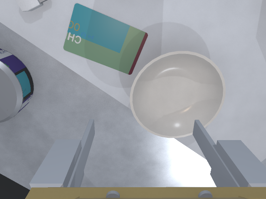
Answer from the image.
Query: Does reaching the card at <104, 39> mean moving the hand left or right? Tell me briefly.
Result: The card at <104, 39>? left.
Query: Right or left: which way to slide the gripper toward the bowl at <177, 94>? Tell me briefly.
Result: Going by the photo, right.
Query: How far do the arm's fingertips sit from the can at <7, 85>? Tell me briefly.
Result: 0.157 m.
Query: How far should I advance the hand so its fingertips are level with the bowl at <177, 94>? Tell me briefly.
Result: That'd be 0.103 m.
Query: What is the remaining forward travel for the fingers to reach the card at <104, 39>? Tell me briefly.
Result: Approximately 0.103 m.
